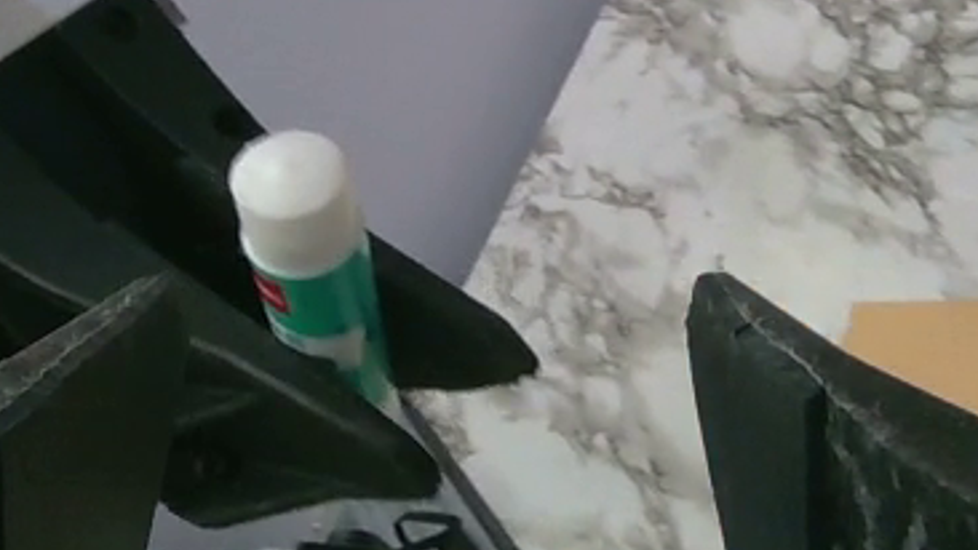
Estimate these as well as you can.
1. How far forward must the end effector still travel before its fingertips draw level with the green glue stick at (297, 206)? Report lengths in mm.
13 mm.
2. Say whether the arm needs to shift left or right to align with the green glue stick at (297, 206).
Left.
